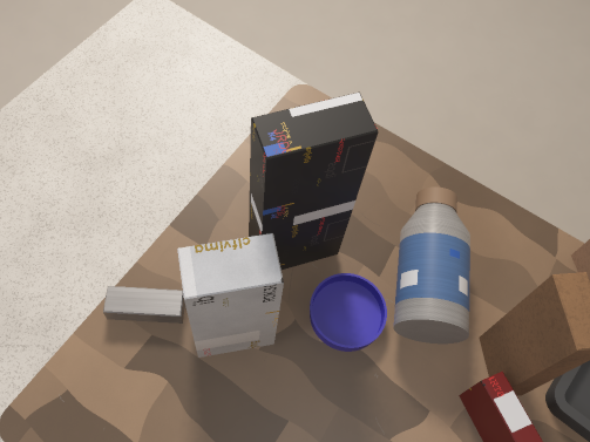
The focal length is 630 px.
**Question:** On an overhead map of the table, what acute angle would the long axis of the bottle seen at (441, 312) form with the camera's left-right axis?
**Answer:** 81 degrees

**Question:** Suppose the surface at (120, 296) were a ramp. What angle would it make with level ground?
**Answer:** 0 degrees

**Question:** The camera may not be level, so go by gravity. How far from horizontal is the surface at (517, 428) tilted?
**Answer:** 1 degree

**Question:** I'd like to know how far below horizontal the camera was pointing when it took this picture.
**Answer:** 64 degrees

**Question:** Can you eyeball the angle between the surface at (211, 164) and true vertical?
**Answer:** 89 degrees

